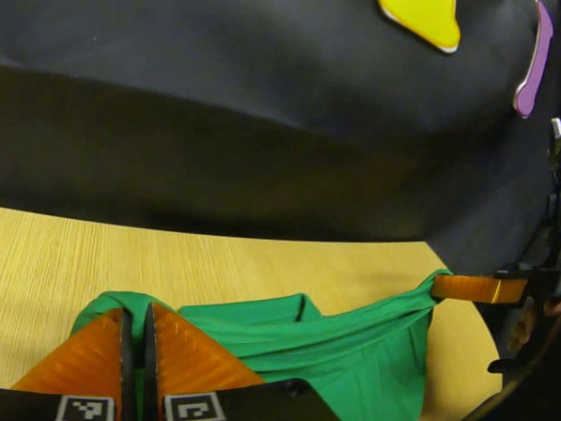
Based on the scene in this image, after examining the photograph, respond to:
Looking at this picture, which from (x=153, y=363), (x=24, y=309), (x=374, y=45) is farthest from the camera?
(x=374, y=45)

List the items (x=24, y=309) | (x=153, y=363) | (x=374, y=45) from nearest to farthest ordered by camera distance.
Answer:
(x=153, y=363) → (x=24, y=309) → (x=374, y=45)

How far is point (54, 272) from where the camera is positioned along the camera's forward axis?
0.242 m

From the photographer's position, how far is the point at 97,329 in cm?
9.7

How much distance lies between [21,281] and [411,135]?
0.630 meters

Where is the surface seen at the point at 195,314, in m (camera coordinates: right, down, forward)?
(-0.077, 0.122, 0.285)

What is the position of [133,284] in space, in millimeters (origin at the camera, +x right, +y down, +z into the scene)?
(-150, 95, 289)

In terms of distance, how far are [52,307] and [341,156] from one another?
1.484 feet

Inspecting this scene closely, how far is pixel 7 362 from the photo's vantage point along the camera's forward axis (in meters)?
0.141

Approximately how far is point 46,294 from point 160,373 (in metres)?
0.232

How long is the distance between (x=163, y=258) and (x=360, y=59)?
1.320 ft

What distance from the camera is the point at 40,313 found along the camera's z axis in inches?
7.85

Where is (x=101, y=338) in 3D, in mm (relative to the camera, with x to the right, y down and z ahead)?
(-61, 59, 91)

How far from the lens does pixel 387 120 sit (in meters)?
0.463

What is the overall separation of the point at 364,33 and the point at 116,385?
1.525 feet

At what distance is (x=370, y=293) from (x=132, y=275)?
0.379 metres

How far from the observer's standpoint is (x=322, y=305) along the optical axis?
1.346 feet

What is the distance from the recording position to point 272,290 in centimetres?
39.1

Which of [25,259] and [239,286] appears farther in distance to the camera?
[239,286]

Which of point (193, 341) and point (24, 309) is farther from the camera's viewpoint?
point (24, 309)

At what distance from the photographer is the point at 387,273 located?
56.1 cm

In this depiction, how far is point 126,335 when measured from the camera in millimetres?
98
